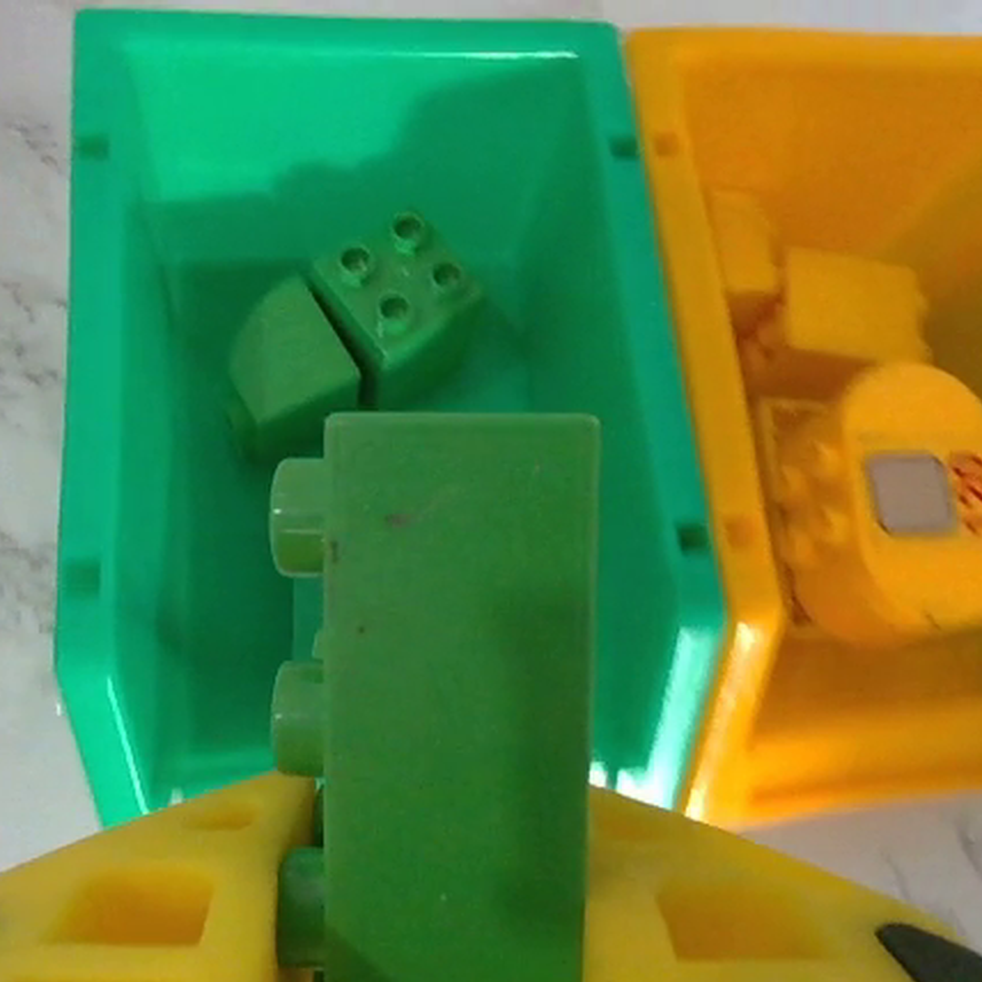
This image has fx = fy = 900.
Tell me the distance from the viewpoint to the small green lego at pixel column 294, row 377.
8.7 inches
Tell me the width of the small green lego at pixel column 294, row 377 in the real world.
1.3 inches
